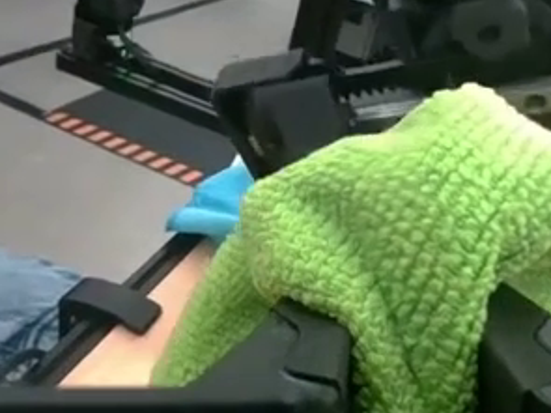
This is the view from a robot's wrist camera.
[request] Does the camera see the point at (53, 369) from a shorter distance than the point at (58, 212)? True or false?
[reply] True.
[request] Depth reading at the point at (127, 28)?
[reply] 66.1 cm.
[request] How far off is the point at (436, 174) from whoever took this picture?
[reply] 8.3 cm.
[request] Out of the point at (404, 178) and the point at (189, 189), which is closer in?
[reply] The point at (404, 178).
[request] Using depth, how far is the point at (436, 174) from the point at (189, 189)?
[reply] 198.3 cm.
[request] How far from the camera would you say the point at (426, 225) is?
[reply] 8.0 cm.
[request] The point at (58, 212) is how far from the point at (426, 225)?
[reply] 185.1 cm.
